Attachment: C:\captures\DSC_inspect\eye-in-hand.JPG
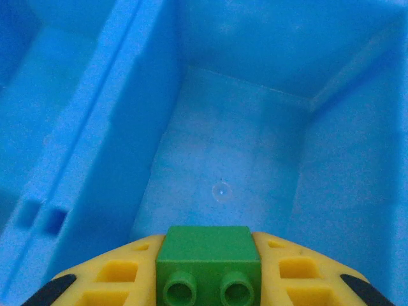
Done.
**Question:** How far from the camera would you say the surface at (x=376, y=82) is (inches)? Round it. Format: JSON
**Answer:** {"answer_in": 6}

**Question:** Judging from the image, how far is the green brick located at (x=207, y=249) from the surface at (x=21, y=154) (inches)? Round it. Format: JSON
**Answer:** {"answer_in": 8}

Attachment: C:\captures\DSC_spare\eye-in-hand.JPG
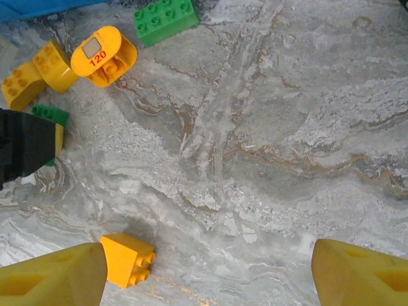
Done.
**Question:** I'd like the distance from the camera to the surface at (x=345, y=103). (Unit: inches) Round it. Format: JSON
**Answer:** {"answer_in": 9}

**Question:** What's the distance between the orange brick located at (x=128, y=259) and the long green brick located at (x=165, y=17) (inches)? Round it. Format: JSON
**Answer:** {"answer_in": 9}

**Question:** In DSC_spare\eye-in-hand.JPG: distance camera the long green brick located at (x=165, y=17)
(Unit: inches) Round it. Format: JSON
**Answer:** {"answer_in": 11}

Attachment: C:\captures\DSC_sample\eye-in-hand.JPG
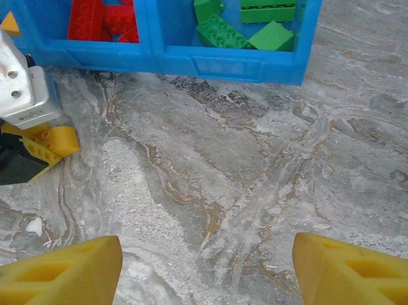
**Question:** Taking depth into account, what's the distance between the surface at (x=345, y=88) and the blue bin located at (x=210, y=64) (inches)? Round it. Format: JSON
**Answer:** {"answer_in": 6}

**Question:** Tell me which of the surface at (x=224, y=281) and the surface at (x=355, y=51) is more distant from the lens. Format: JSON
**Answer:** {"answer": "surface at (x=355, y=51)"}

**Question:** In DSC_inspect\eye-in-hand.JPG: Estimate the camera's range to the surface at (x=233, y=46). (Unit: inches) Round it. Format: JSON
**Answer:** {"answer_in": 8}

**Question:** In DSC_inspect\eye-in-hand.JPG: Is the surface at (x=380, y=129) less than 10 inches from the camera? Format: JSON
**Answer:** {"answer": true}

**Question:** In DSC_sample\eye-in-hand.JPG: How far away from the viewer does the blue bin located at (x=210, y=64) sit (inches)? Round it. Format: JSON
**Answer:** {"answer_in": 10}

